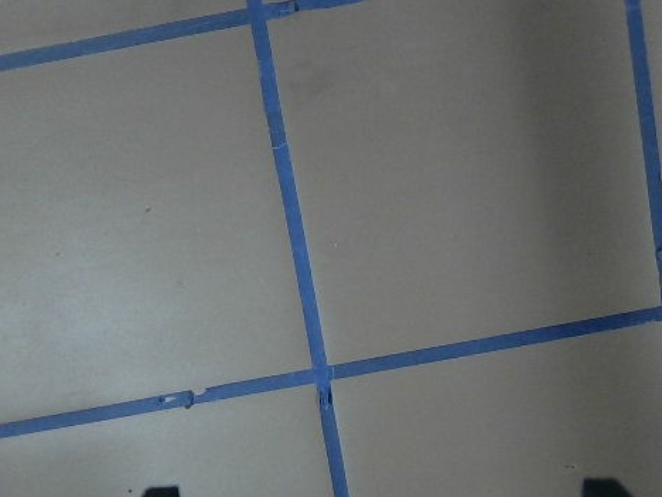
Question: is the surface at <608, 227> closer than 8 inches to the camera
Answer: no

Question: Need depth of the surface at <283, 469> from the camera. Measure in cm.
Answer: Close to 45.4 centimetres.

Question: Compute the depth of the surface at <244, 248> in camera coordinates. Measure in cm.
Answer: Roughly 43.9 centimetres.

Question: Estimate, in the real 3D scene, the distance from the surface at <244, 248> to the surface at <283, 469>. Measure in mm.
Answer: Best guess: 156 millimetres.

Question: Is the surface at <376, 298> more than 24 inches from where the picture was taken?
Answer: no

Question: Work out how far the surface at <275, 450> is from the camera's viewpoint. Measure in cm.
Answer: Roughly 45.3 centimetres.

